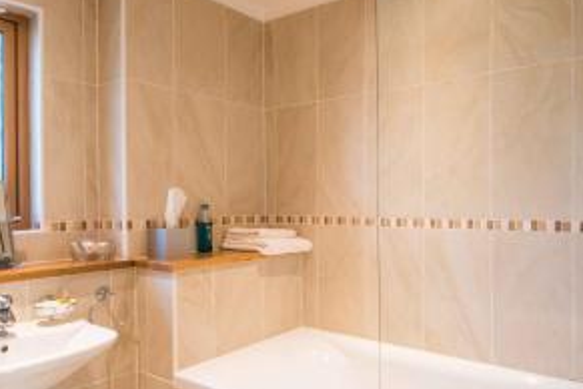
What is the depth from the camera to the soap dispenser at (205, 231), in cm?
214.5
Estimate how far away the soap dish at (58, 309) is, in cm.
161.3
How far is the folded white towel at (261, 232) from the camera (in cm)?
227.0
